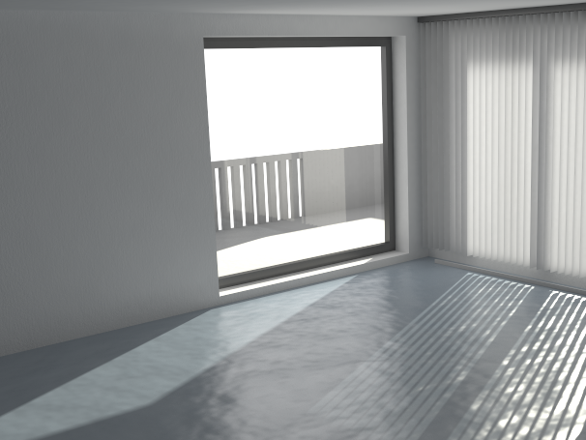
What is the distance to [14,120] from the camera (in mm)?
8179

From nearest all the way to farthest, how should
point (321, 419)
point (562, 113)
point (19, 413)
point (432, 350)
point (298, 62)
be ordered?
1. point (321, 419)
2. point (19, 413)
3. point (432, 350)
4. point (562, 113)
5. point (298, 62)

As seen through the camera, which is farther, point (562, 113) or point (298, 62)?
point (298, 62)

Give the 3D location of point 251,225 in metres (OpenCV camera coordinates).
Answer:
(-0.49, 0.07, 10.32)

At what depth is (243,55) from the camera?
9971 mm

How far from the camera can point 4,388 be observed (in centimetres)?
750

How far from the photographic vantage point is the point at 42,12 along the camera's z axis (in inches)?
324

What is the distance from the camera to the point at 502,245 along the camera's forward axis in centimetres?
1054

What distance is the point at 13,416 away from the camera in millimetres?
6868

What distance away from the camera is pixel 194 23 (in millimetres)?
9176

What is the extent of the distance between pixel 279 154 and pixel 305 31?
58.3 inches

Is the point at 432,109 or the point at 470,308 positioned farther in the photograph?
the point at 432,109

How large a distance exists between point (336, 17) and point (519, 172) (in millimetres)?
2867

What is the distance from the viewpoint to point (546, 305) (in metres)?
9.16

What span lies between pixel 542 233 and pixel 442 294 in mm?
1443

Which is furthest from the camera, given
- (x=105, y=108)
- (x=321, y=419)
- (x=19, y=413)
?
(x=105, y=108)

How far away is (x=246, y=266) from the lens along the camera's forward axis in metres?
10.3

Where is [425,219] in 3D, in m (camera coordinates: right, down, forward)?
(1.80, -0.01, 11.52)

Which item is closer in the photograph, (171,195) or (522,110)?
(171,195)

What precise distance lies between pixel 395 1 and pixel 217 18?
213 centimetres

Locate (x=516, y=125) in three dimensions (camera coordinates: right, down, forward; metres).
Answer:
(2.67, -1.13, 10.12)

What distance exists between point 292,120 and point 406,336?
3372 millimetres

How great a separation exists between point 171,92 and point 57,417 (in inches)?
147
